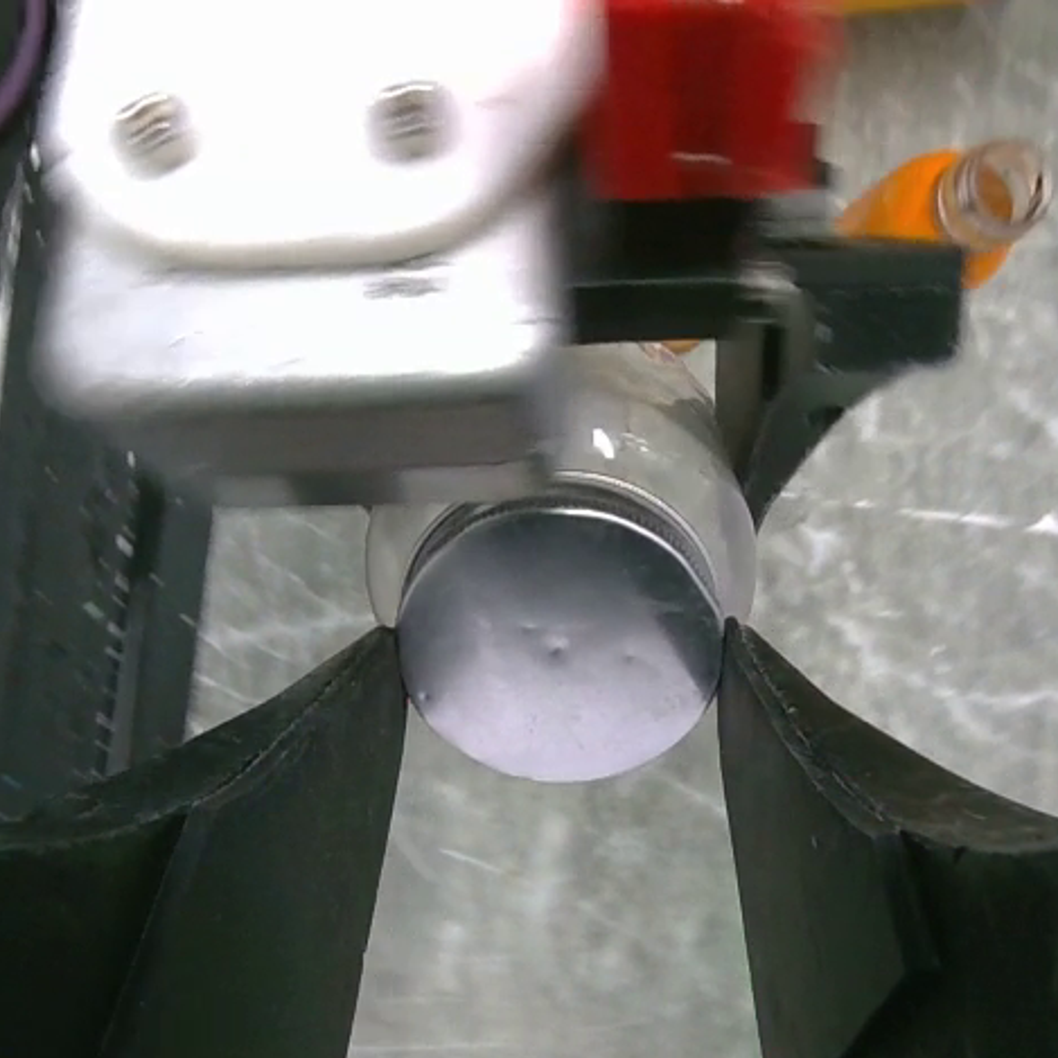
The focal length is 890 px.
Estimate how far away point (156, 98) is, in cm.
6.8
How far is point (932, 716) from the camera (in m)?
0.457
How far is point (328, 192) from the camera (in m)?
0.066
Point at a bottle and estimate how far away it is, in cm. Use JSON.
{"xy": [560, 614], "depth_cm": 14.0}
